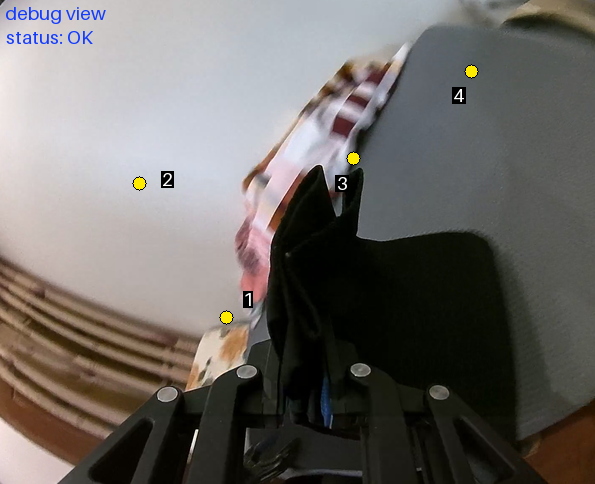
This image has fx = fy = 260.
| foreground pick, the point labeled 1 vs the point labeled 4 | The point labeled 4 |
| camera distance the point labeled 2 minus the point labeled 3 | 19 centimeters |
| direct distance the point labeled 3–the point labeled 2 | 66 centimeters |
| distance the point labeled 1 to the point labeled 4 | 127 centimeters |
